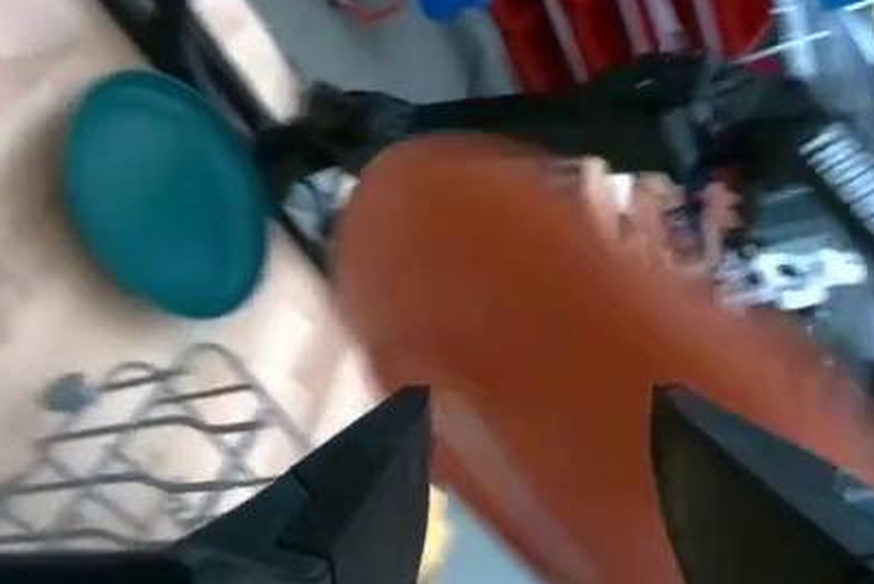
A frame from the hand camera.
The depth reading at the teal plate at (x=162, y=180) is 55 cm.
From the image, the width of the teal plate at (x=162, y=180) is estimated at 18 cm.
